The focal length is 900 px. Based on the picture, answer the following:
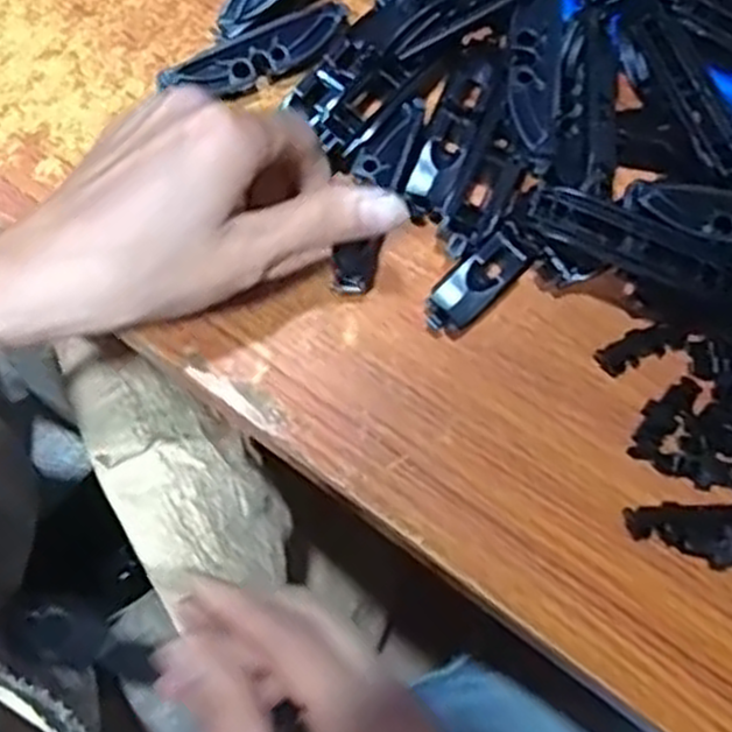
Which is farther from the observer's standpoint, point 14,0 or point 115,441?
point 115,441

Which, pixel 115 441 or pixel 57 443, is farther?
pixel 57 443

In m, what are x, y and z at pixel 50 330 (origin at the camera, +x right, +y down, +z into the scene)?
(-0.096, -0.011, 0.264)

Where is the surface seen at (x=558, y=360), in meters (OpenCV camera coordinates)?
(0.070, -0.003, 0.353)

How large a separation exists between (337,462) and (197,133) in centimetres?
13.1

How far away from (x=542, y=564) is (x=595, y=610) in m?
0.02

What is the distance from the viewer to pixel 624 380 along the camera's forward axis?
1.160ft

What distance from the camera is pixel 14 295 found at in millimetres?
259

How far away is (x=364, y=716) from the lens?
258 millimetres

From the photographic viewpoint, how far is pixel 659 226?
0.33 metres

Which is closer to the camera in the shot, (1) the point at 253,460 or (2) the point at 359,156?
(2) the point at 359,156

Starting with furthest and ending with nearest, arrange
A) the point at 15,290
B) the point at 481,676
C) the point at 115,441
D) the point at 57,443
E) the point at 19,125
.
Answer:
the point at 57,443
the point at 481,676
the point at 115,441
the point at 19,125
the point at 15,290

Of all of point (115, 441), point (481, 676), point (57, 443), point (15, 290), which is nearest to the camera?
point (15, 290)

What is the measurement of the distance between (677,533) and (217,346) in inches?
6.85

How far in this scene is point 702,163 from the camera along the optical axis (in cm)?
33.5

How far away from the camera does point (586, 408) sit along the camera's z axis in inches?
13.80

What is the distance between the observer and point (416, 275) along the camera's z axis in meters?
0.35

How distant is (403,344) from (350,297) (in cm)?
2.6

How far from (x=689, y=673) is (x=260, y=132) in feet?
0.77

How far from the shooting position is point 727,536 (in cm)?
34.1

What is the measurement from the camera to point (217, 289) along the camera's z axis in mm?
280

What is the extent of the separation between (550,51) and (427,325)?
110mm

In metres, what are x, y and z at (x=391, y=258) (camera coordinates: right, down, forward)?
(0.008, -0.042, 0.350)
